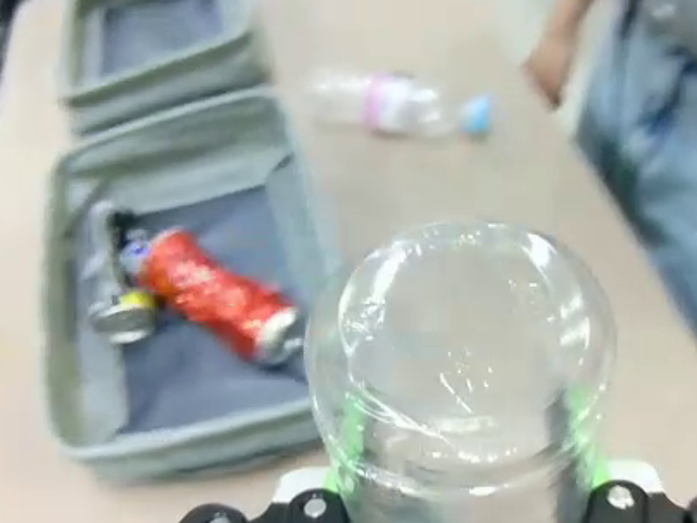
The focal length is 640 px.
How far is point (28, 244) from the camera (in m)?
0.530
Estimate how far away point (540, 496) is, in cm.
10.2
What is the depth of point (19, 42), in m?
0.705
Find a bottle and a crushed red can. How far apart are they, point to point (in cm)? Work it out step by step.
Bottle: pixel (387, 102), depth: about 56.2 cm
Crushed red can: pixel (244, 313), depth: about 43.2 cm
Gap across the image: about 20.2 cm
Depth gap = 56.2 - 43.2 = 13.0 cm
Distance = sqrt(gap across the image^2 + depth gap^2) = sqrt(20.2^2 + 13.0^2) = 24.0 cm
